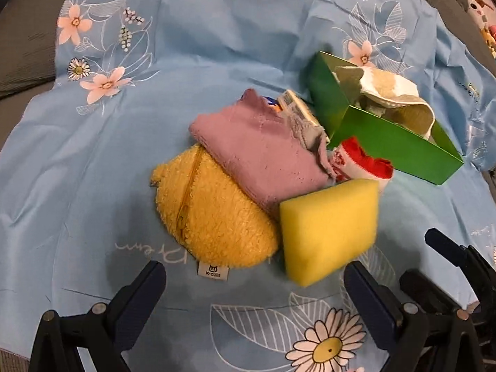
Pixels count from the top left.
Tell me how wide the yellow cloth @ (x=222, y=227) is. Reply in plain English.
Maybe 6.5 cm.
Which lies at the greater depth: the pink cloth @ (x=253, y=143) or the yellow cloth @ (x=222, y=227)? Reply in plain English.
I think the pink cloth.
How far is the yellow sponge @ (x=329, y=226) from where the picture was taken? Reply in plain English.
It's roughly 13.8 cm from the lens.
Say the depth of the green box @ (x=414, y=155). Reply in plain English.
Looks like 24.3 cm.
